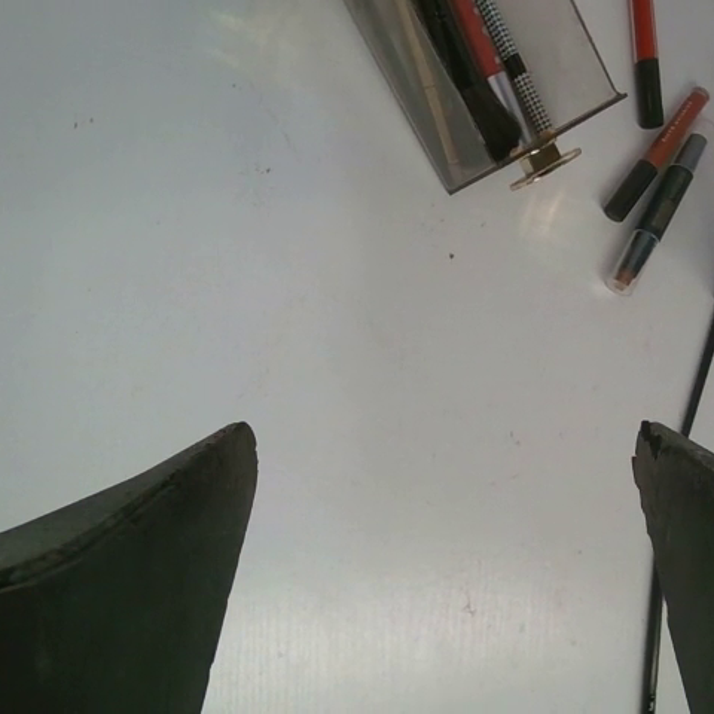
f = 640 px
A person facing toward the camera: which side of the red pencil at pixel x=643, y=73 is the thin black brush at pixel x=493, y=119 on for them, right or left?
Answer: right
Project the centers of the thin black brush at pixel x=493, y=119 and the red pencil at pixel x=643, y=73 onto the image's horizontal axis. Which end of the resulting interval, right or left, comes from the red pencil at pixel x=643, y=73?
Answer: right
